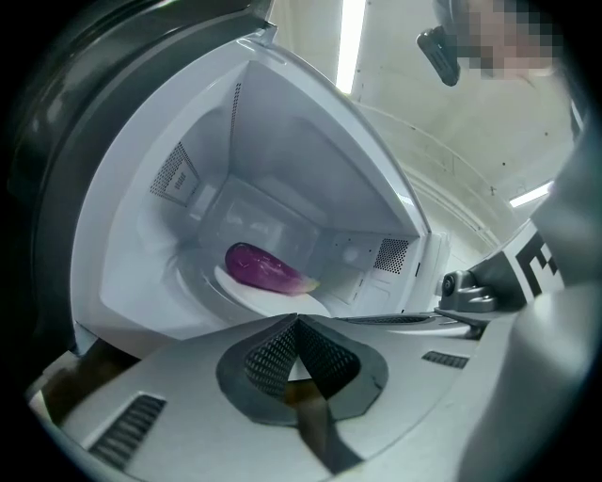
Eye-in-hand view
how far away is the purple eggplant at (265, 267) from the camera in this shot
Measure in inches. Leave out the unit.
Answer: 6.1
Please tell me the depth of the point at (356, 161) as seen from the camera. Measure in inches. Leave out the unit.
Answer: 4.6
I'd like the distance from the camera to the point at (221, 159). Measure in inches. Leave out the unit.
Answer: 7.1
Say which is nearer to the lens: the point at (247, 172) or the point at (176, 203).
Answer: point at (176, 203)
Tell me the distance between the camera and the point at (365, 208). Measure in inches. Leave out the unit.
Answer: 7.8
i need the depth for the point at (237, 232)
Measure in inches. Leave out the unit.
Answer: 12.1
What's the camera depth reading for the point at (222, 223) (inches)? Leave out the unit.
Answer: 11.4
